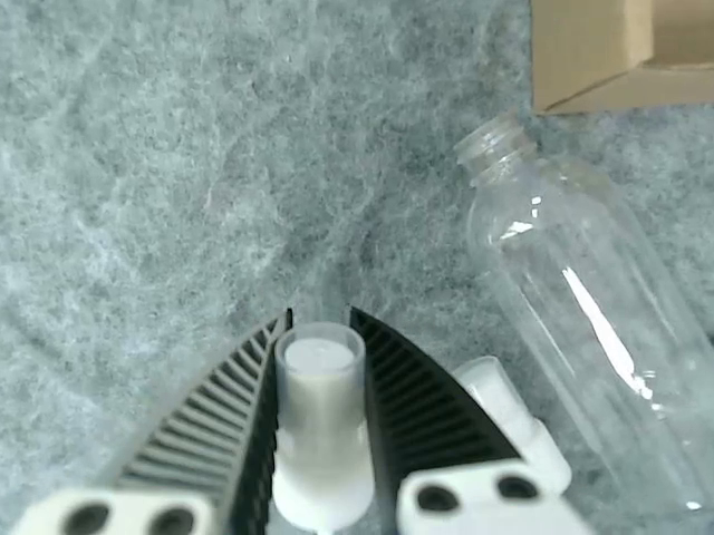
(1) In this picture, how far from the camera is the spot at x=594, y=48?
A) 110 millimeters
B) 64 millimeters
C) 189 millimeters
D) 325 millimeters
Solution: A
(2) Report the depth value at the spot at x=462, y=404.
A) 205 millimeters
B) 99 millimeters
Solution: B
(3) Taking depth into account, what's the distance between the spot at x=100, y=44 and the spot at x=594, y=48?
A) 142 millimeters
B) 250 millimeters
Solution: A
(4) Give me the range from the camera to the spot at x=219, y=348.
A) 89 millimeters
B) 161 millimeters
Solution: B
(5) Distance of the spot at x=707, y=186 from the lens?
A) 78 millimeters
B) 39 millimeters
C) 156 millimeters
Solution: C
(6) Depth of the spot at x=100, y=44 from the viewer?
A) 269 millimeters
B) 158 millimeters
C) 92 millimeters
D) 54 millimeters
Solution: B
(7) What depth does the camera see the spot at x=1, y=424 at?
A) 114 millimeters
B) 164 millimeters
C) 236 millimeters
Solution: B
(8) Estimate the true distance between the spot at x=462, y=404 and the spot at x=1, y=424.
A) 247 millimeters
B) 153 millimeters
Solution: B
